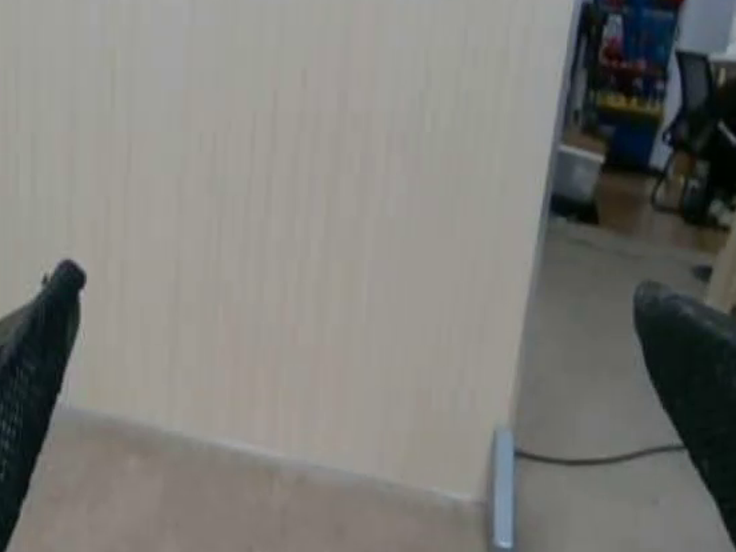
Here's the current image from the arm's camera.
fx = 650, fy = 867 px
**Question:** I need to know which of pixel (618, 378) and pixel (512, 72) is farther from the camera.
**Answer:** pixel (618, 378)

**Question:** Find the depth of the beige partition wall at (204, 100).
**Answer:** 990 millimeters

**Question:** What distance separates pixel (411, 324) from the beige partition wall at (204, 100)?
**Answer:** 412 millimeters

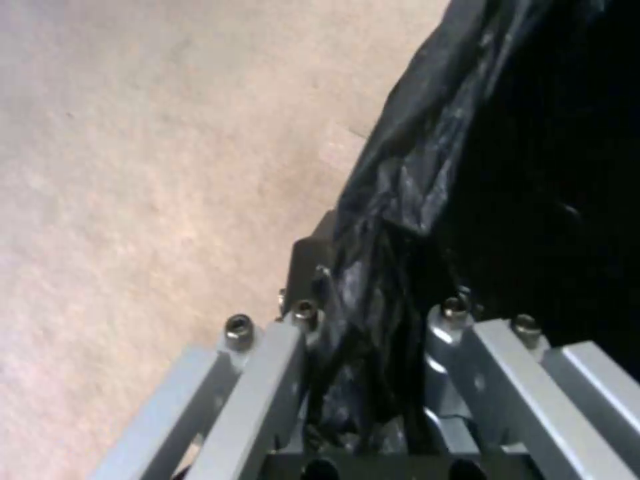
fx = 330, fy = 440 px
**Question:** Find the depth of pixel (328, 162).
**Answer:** 395 millimeters

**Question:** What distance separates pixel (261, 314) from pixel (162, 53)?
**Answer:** 302 millimeters

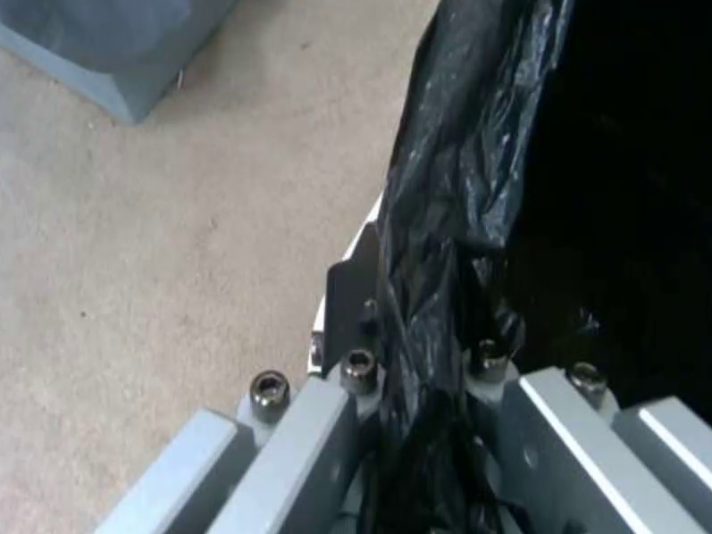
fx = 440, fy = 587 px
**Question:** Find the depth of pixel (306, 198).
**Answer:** 523 millimeters

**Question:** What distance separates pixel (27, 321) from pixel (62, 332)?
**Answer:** 46 millimeters

